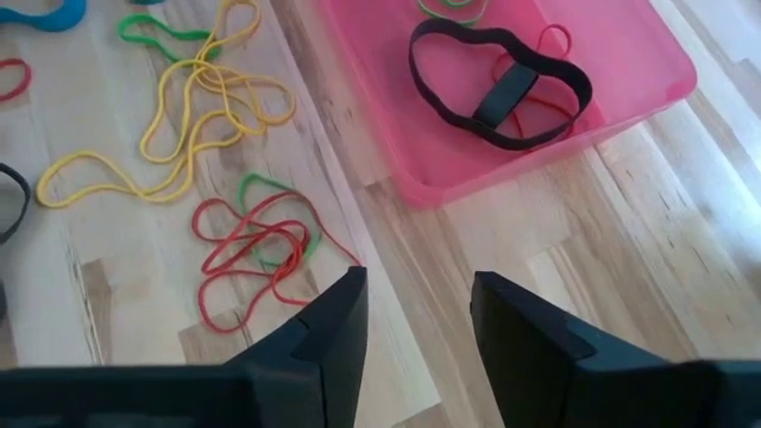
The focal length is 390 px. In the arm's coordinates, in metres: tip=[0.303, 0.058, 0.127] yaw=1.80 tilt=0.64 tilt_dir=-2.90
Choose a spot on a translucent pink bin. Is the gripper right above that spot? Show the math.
Translucent pink bin: at (445, 164)
Where the gripper would land: (407, 306)
Error right in the image ≈ 0.027 m
Error up in the image ≈ 0.096 m
Image right, in the arm's axes = (cos(yaw), sin(yaw)) = (cos(1.80), sin(1.80)) = (-0.227, 0.974)
Image up, in the arm's axes = (-sin(yaw), cos(yaw)) = (-0.974, -0.227)
Move = error right × image right + error up × image up = 0.027 × (-0.227, 0.974) + 0.096 × (-0.974, -0.227) = (-0.100, 0.005) m
New position = tip + move = (0.303, 0.058) + (-0.100, 0.005) = (0.203, 0.063) m
Distance to move = √((-0.100)² + 0.005²) = 0.100 m
Lined up (within 0.02 m)? 0.100 ≥ 0.02, so no
